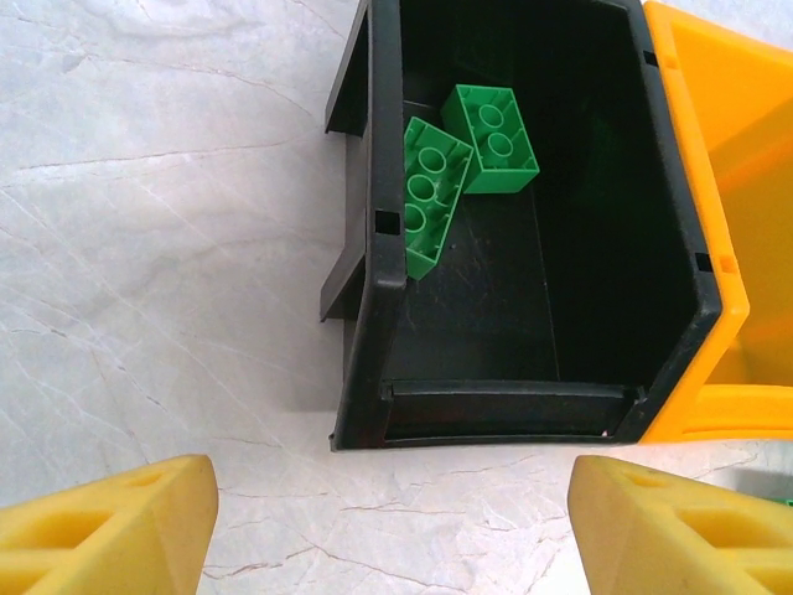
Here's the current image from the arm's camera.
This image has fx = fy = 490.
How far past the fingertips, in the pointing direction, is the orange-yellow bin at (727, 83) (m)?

0.191 meters

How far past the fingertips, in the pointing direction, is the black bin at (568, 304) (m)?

0.128 meters

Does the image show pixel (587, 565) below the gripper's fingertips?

Yes

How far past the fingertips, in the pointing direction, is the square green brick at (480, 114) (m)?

0.173 meters

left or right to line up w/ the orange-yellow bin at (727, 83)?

Right

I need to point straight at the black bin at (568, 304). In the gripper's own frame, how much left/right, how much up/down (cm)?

8.0 centimeters right, 2.6 centimeters down

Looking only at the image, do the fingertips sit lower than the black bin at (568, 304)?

Yes

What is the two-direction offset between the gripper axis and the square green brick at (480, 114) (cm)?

4.2 centimeters right, 5.0 centimeters up

